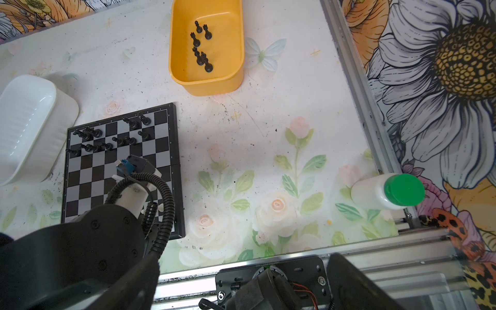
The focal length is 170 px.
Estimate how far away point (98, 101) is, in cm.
46.2
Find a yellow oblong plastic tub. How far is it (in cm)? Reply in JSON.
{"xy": [217, 13], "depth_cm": 45.3}
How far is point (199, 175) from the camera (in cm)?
38.1
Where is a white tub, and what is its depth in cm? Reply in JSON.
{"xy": [38, 112], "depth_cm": 47.5}
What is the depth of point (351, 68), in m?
0.398
